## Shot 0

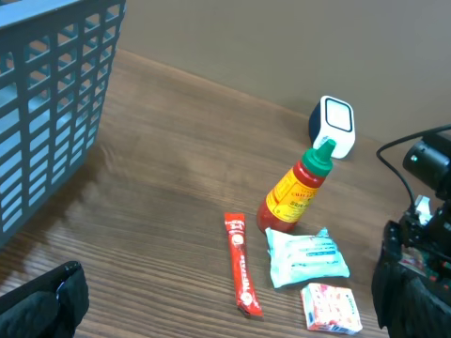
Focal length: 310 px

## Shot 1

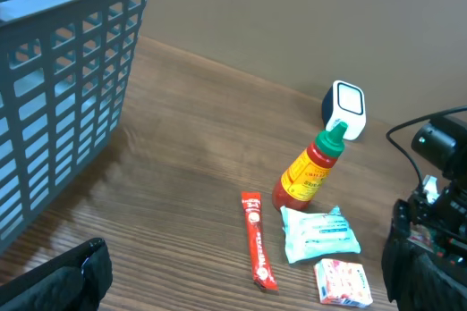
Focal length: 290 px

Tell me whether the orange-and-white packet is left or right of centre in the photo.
right
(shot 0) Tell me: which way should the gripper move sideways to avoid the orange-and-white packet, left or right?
left
